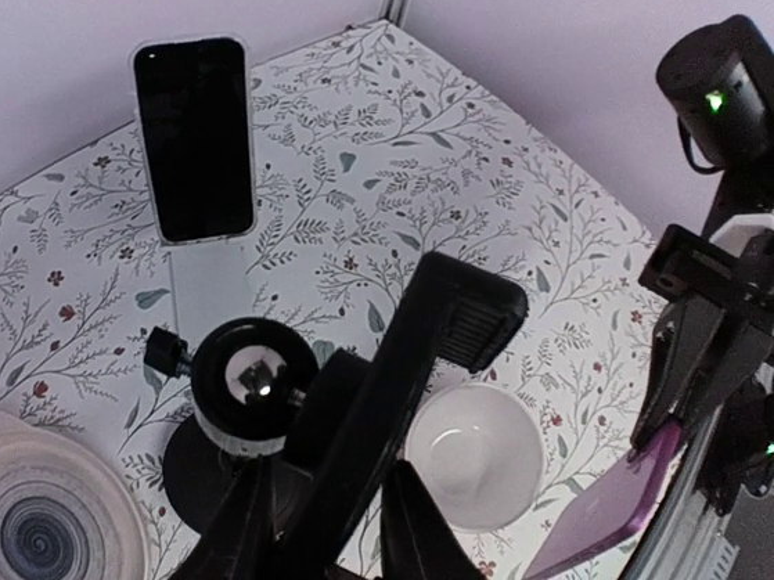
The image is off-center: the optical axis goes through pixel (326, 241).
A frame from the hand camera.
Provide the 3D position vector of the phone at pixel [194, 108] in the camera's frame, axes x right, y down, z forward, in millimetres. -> (-84, -85, 286)
